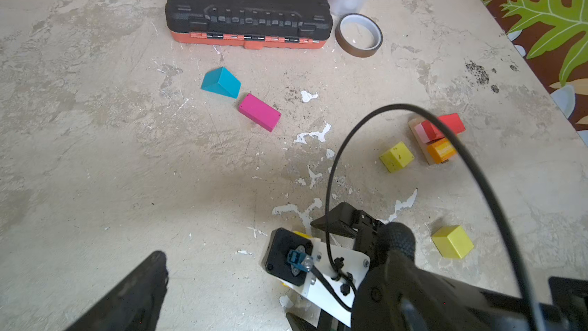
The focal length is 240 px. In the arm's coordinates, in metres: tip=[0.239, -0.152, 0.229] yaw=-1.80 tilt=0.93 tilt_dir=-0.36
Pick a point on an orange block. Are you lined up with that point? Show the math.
Orange block: pixel (442, 150)
Spot straight below the gripper: (243, 260)
Offset right in the image: about 0.297 m
Offset up in the image: about 0.140 m
Image right, in the arm's axes = (cos(yaw), sin(yaw)) = (cos(-1.80), sin(-1.80)) = (-0.227, -0.974)
Image up, in the arm's axes = (-sin(yaw), cos(yaw)) = (0.974, -0.227)
Move = offset right * image right + offset up * image up = 0.297 * (-0.227, -0.974) + 0.140 * (0.974, -0.227) = (0.069, -0.321) m
Target = tip + move = (0.239, -0.152) + (0.069, -0.321) = (0.308, -0.473) m
Length of the move = sqrt(0.069^2 + (-0.321)^2) = 0.328 m
Lined up (within 0.02 m)? 0.328 >= 0.02, so no
